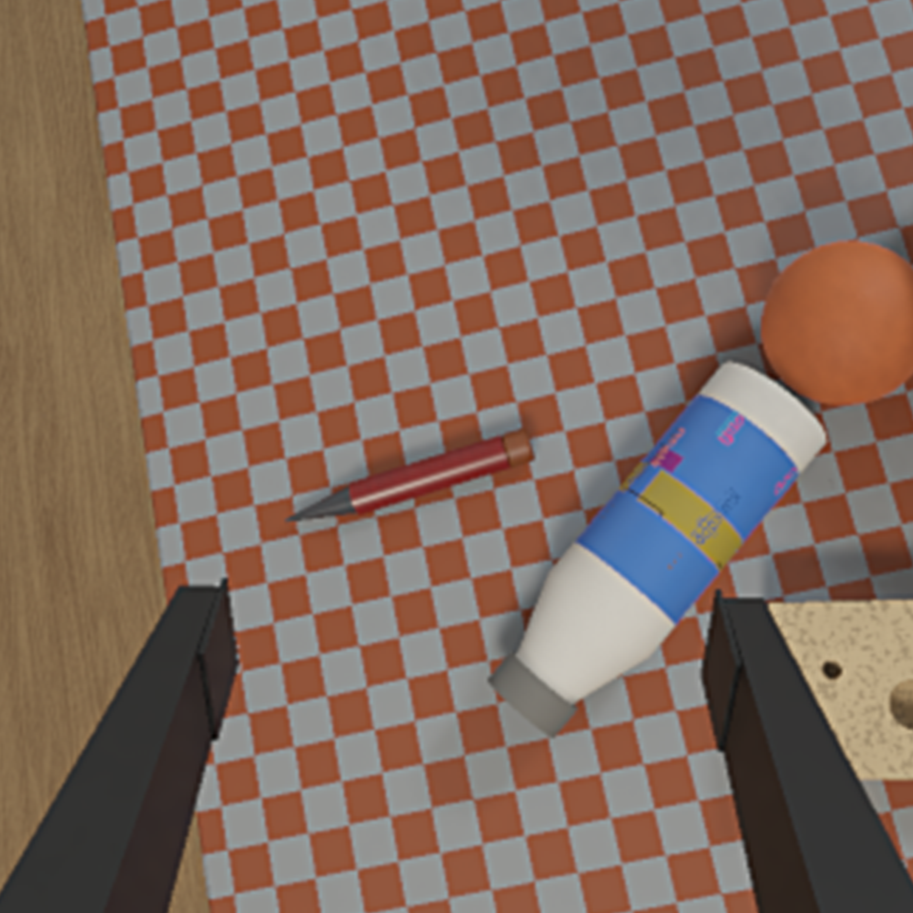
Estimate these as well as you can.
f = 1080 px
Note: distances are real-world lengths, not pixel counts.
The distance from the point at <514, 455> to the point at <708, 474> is 3.0 inches.
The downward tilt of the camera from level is 75°.
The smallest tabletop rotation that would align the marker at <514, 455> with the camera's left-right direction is 16°.
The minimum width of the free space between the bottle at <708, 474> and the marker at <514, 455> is 1.4 inches.
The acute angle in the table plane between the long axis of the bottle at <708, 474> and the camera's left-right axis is 49°.
